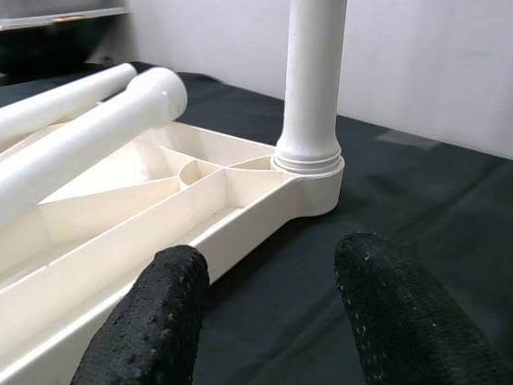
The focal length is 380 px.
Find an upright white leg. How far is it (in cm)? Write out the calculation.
Location: (314, 84)
Endpoints: (285, 85), (338, 87)
Apparent span = √((338 - 285)² + (87 - 85)²) = 53 px
True span ≈ 3.9 cm
Distance = focal length × true span / apparent span = 380 × 3.9 / 53 = 28.0 cm
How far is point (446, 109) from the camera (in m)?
0.425
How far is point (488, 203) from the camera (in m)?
0.339
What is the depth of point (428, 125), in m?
0.446
